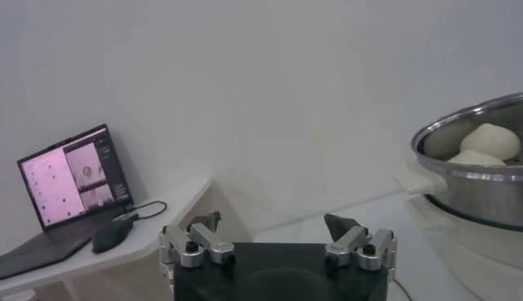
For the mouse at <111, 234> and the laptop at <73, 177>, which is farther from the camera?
the laptop

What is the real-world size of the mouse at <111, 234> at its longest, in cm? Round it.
10 cm

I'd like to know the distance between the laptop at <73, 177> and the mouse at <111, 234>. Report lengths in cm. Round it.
39 cm

